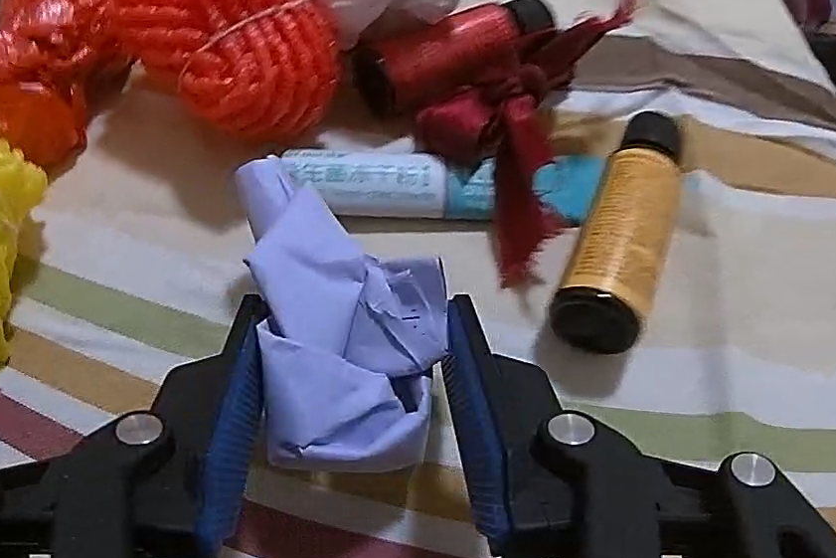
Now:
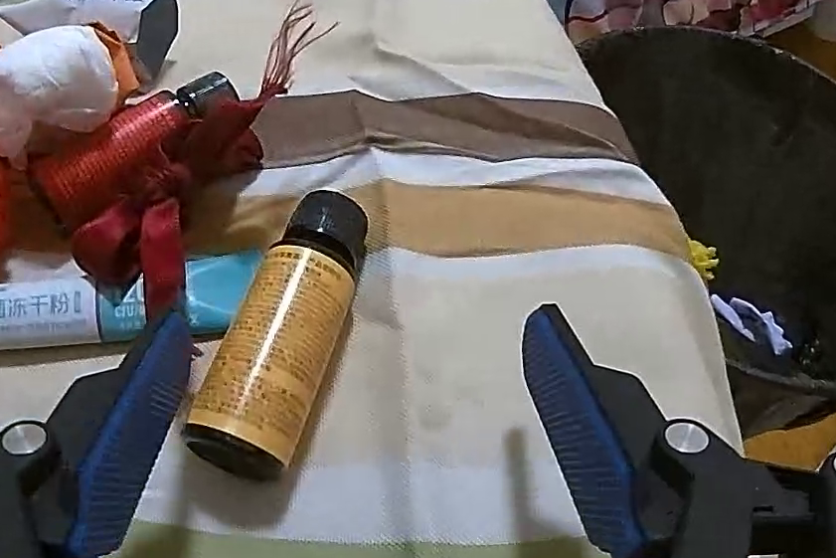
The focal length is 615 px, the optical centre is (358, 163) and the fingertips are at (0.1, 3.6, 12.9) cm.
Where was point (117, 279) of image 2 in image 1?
[469, 161]
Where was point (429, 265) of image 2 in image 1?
[727, 191]
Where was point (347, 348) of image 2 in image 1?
[669, 249]
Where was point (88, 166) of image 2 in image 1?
[434, 55]
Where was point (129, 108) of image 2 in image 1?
[462, 11]
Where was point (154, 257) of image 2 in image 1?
[526, 142]
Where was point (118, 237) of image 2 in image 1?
[480, 122]
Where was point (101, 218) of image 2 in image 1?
[456, 104]
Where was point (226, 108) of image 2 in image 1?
[589, 23]
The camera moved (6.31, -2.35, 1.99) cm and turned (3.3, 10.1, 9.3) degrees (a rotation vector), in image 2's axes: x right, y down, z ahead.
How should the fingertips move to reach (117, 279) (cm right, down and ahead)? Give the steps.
In image 1: (469, 161)
Lens distortion: too large to triangulate
Depth ~ 14.8 cm
Right of the camera ~ -6.2 cm
Down from the camera ~ 3.0 cm
From the fingertips = (right, down, depth) - fingertips = (-6.2, 3.0, 14.8) - (0.1, 3.6, 12.9) = (-6.3, -0.6, 1.9) cm
Would closing now pinch that exact spot? no
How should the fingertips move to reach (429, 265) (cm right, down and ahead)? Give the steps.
In image 1: (727, 191)
Lens distortion: too large to triangulate
Depth ~ 15.7 cm
Right of the camera = (x - centre x) * depth / focal length = (429 - 358) * 15.7 / 615 = 1.8 cm
Down from the camera = (y - centre y) * depth / focal length = (265 - 163) * 15.7 / 615 = 2.6 cm
From the fingertips = (right, down, depth) - fingertips = (1.8, 2.6, 15.7) - (0.1, 3.6, 12.9) = (1.7, -1.0, 2.8) cm
Would closing now pinch that exact spot? no
